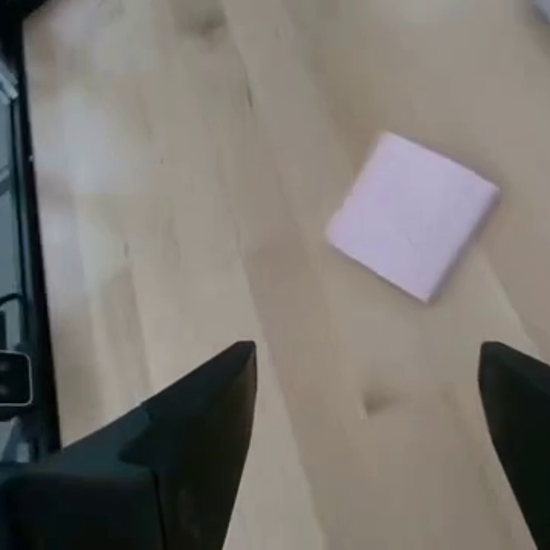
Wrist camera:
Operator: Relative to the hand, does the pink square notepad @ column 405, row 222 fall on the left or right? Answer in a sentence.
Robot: To reach the pink square notepad @ column 405, row 222, the hand has to go right.
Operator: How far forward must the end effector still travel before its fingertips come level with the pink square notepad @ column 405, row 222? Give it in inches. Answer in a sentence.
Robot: In the pointing direction, the distance still to close between the jaws and the pink square notepad @ column 405, row 222 is 7.0 in.
